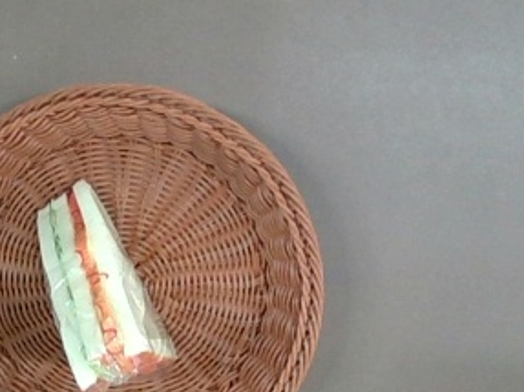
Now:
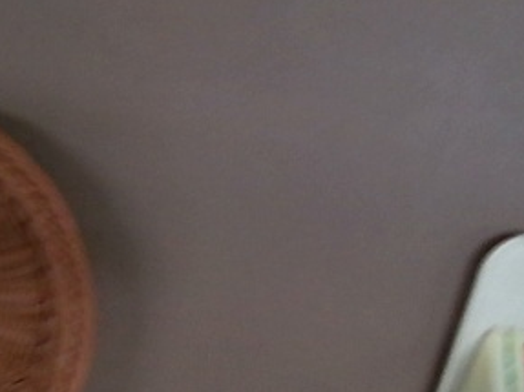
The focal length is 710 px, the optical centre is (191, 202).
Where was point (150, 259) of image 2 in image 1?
[354, 226]
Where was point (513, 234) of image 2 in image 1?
out of view
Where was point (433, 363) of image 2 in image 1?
out of view
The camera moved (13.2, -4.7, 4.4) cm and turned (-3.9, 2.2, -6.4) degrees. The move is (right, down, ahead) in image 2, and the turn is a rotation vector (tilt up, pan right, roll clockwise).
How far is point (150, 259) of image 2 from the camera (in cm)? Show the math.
In image 1: (354, 226)
Lens distortion: small
Corrected for the turn = (354, 226) rotated by (3.9, -2.2, 6.4) degrees = (324, 194)
Shift in x = 324 − 150 = 174 px
Pixels from centre = 324 − 191 = 133 px
Depth = (focal length × move right − pixels from centre × move ahead) ÷ shift = (710 × 13.2 − 133 × 4.4) ÷ 174 = (9372 − 585.2) ÷ 174 = 8786.8 ÷ 174 = 50.5 cm
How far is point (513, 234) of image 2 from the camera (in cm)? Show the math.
In image 1: out of view, so can't triangulate
Depth ≈ 49.3 cm
